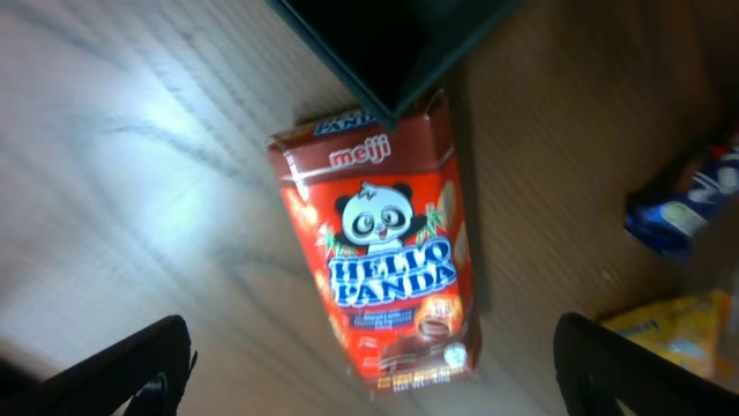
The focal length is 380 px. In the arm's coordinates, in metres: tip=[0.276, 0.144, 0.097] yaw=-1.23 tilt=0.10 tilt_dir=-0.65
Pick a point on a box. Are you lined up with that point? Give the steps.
Box: pixel (387, 250)
Going straight down, the gripper lands at: (353, 231)
Error right in the picture ≈ 0.015 m
Error up in the picture ≈ -0.009 m
Picture right, in the arm's axes = (cos(yaw), sin(yaw)) = (cos(-1.23), sin(-1.23)) = (0.334, -0.942)
Picture up, in the arm's axes = (-sin(yaw), cos(yaw)) = (0.942, 0.334)
Move = error right × picture right + error up × picture up = 0.015 × (0.334, -0.942) + (-0.009) × (0.942, 0.334) = (-0.003, -0.017) m
Goal = tip + move = (0.276, 0.144) + (-0.003, -0.017) = (0.273, 0.127) m
Distance to move = √((-0.003)² + (-0.017)²) = 0.017 m
Lined up (within 0.02 m)? 0.017 < 0.02, so yes
